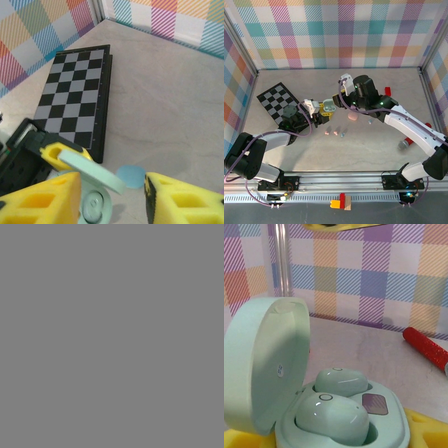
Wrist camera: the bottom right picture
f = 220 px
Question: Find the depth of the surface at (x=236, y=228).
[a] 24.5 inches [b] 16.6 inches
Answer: [a] 24.5 inches

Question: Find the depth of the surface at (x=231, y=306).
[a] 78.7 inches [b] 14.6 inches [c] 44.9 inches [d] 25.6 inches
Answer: [d] 25.6 inches

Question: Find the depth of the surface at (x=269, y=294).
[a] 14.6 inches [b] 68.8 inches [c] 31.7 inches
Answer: [c] 31.7 inches

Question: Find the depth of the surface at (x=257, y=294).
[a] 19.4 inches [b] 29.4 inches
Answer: [b] 29.4 inches

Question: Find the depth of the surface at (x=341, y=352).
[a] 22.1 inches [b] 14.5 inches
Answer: [a] 22.1 inches

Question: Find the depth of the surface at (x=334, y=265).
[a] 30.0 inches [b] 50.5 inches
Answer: [a] 30.0 inches

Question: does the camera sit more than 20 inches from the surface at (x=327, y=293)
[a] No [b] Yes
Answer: [b] Yes

